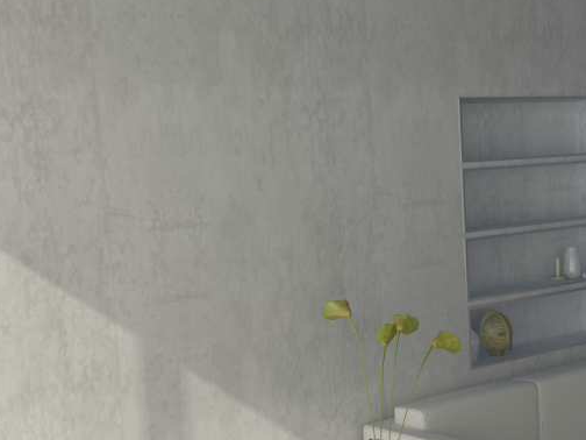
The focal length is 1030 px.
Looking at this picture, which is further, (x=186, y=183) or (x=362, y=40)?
(x=362, y=40)

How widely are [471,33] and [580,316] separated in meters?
1.44

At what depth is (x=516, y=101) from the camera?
4.18 metres

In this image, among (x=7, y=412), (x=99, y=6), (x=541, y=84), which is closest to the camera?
(x=7, y=412)

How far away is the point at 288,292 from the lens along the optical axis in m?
3.28

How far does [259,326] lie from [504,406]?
0.94 m

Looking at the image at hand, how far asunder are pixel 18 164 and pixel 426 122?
1503 millimetres

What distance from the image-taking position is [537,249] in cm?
432

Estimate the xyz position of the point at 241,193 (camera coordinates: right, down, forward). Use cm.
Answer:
(-16, -8, 317)

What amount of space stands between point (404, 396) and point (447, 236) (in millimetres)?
590

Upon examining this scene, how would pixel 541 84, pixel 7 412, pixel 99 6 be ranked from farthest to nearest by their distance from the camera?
pixel 541 84 → pixel 99 6 → pixel 7 412

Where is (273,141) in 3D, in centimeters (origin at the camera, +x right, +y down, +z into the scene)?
(-6, -24, 325)

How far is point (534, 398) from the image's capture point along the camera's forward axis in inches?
143

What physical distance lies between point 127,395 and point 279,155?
0.89 metres

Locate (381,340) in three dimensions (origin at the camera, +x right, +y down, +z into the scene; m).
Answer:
(0.27, 0.37, 3.12)

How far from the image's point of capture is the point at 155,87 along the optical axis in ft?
9.83

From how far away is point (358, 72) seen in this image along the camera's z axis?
3454 millimetres

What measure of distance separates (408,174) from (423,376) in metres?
0.72

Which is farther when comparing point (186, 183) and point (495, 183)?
point (495, 183)

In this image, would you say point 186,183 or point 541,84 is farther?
point 541,84

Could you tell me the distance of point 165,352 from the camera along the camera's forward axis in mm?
3009

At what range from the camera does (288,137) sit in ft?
10.8

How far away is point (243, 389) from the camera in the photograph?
125 inches
